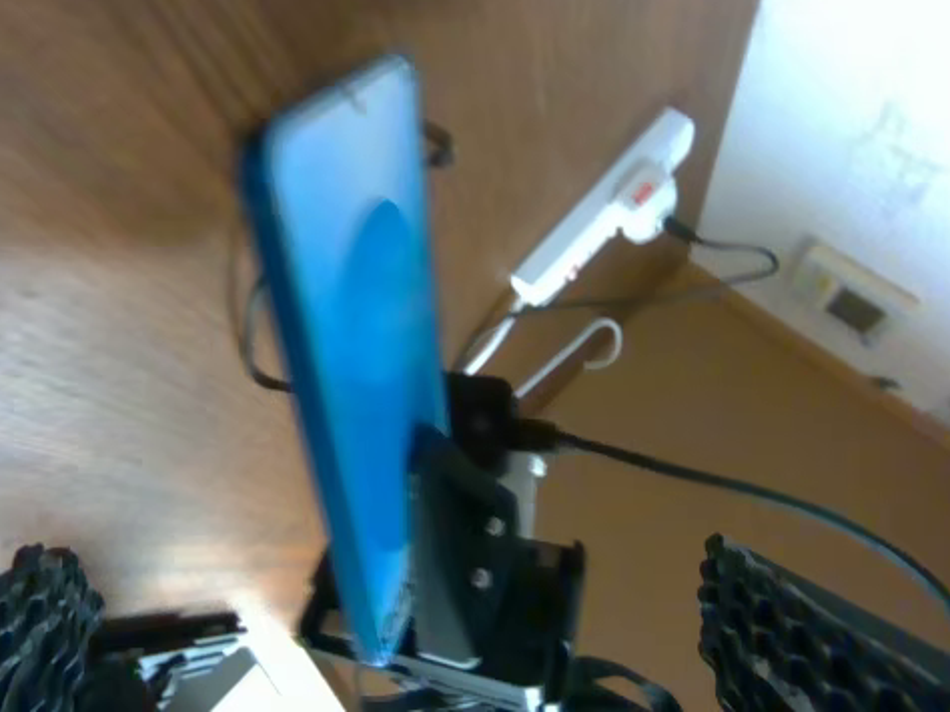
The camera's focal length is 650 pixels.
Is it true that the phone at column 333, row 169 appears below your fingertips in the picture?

No.

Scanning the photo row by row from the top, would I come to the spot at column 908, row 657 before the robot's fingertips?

No.

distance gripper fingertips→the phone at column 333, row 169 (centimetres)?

7.8 centimetres.

